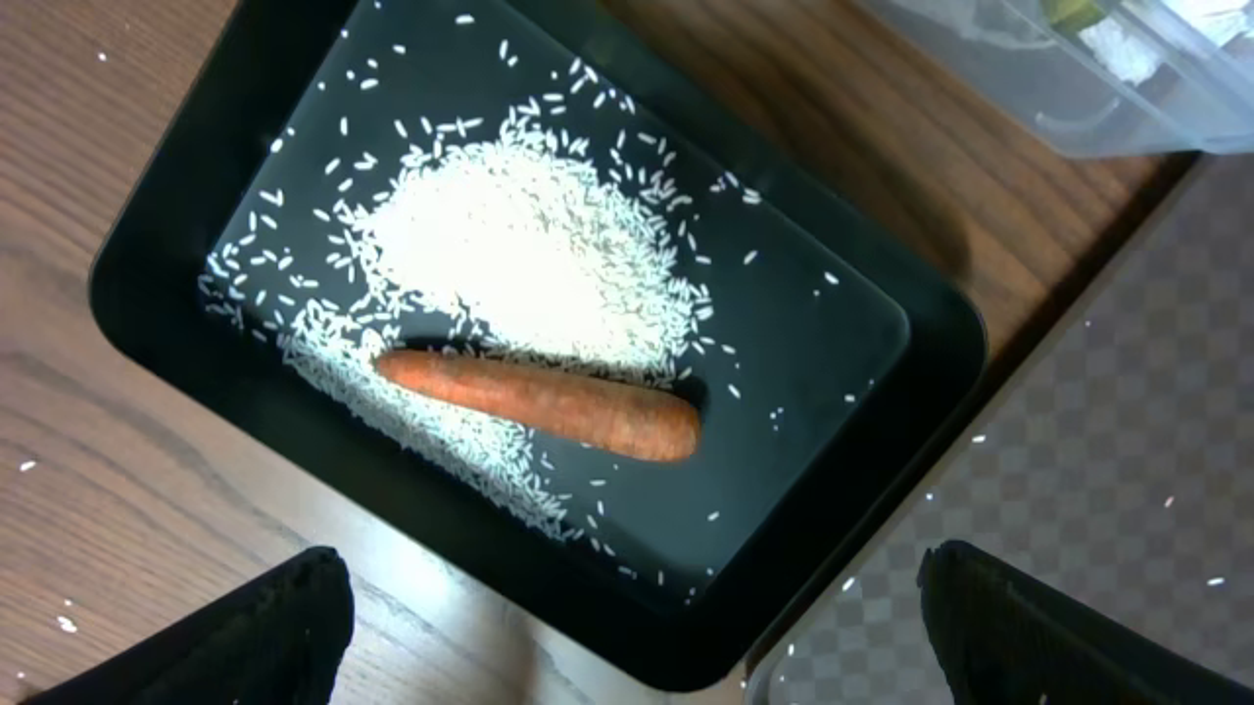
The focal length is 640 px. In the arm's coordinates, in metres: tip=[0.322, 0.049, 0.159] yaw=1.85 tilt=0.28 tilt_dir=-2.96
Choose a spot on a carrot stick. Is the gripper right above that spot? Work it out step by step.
Carrot stick: at (637, 422)
Going straight down, the gripper lands at: (618, 364)
Gap right in the picture: about 0.007 m
Gap up in the picture: about -0.019 m
Picture right, in the arm's axes = (cos(yaw), sin(yaw)) = (cos(1.85), sin(1.85)) = (-0.276, 0.961)
Picture up, in the arm's axes = (-sin(yaw), cos(yaw)) = (-0.961, -0.276)
Move = gap right * picture right + gap up * picture up = 0.007 * (-0.276, 0.961) + (-0.019) * (-0.961, -0.276) = (0.016, 0.012) m
Goal = tip + move = (0.322, 0.049) + (0.016, 0.012) = (0.338, 0.061) m
Distance to move = sqrt(0.016^2 + 0.012^2) = 0.02000 m
Lined up (within 0.02 m)? 0.02000 >= 0.02, so no
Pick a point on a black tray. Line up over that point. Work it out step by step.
Black tray: at (876, 341)
Going straight down, the gripper lands at: (618, 364)
Gap right in the picture: about 0.104 m
Gap up in the picture: about 0.011 m
Picture right, in the arm's axes = (cos(yaw), sin(yaw)) = (cos(1.85), sin(1.85)) = (-0.276, 0.961)
Picture up, in the arm's axes = (-sin(yaw), cos(yaw)) = (-0.961, -0.276)
Move = gap right * picture right + gap up * picture up = 0.104 * (-0.276, 0.961) + 0.011 * (-0.961, -0.276) = (-0.039, 0.097) m
Goal = tip + move = (0.322, 0.049) + (-0.039, 0.097) = (0.283, 0.146) m
Distance to move = sqrt((-0.039)^2 + 0.097^2) = 0.105 m
Already lined up (within 0.02 m)? 0.105 >= 0.02, so no
